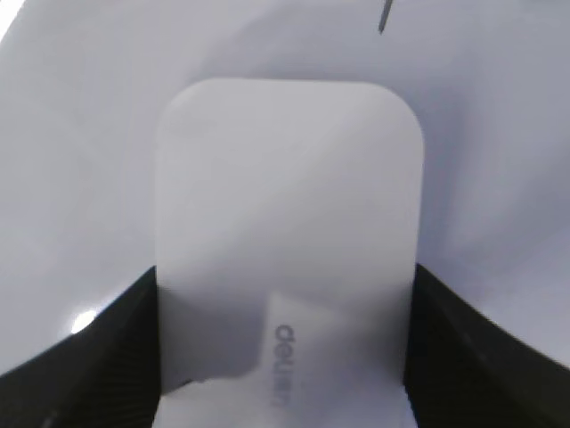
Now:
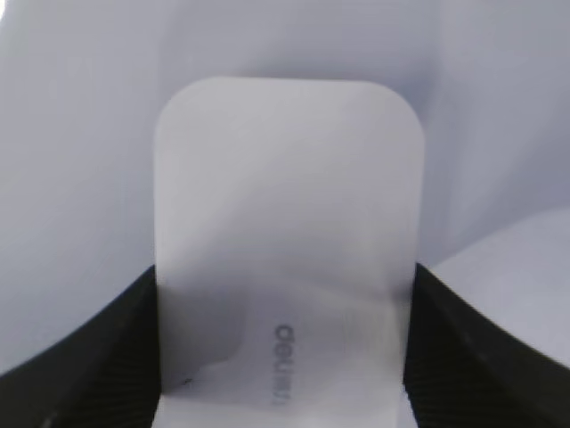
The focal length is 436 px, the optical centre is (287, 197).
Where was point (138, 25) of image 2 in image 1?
[413, 63]
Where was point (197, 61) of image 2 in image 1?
[463, 106]
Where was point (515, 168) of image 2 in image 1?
out of view
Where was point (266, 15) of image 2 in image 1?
[547, 73]
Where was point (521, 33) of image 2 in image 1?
out of view
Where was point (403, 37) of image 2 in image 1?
out of view
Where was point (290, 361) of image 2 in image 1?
moved
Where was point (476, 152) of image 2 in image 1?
out of view
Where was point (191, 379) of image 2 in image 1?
moved
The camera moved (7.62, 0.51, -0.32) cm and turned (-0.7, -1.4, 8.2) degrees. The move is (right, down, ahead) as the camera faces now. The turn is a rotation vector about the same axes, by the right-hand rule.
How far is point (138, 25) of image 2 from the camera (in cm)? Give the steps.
Same point in image 1: (413, 63)
Lens distortion: small
With the camera's turn undone = (413, 63) rotated by (0.7, 1.4, -8.2) degrees = (404, 39)
Parallax in x = 404 - 138 = 266 px
Pixels from centre = 404 - 287 = 117 px
Depth = (focal length * move right - pixels from centre * move ahead) / parallax = (436 * 7.62 - 117 * (-0.32)) / 266 = (3322.32 - (-37.44)) / 266 = 3359.76 / 266 = 12.6 cm
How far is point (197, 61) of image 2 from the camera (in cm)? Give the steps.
Same point in image 1: (463, 106)
Lens distortion: small
With the camera's turn undone = (463, 106) rotated by (0.7, 1.4, -8.2) degrees = (461, 74)
Parallax in x = 461 - 197 = 264 px
Pixels from centre = 461 - 287 = 174 px
Depth = (focal length * move right - pixels from centre * move ahead) / parallax = (436 * 7.62 - 174 * (-0.32)) / 264 = (3322.32 - (-55.68)) / 264 = 3378 / 264 = 12.8 cm
